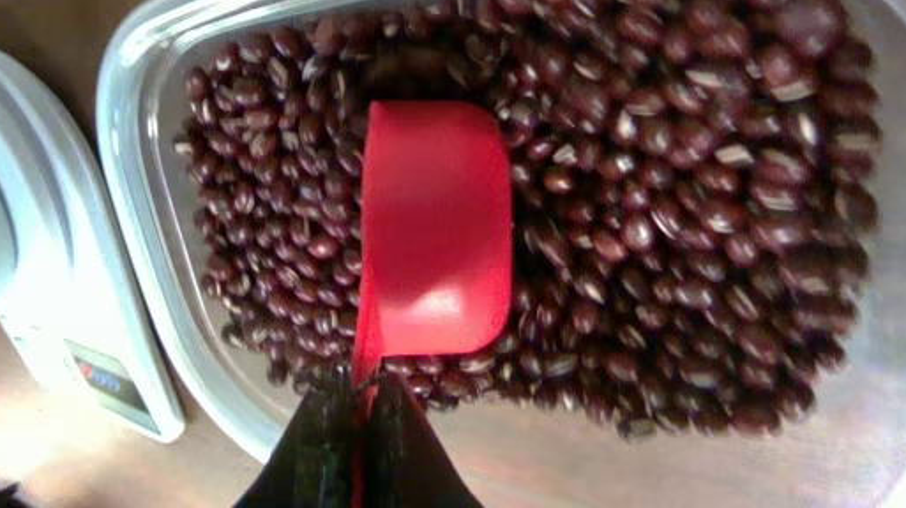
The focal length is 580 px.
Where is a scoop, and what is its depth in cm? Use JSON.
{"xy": [435, 281], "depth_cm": 10.0}
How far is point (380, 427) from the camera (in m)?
0.073
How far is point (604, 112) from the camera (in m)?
0.110
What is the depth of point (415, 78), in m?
0.119
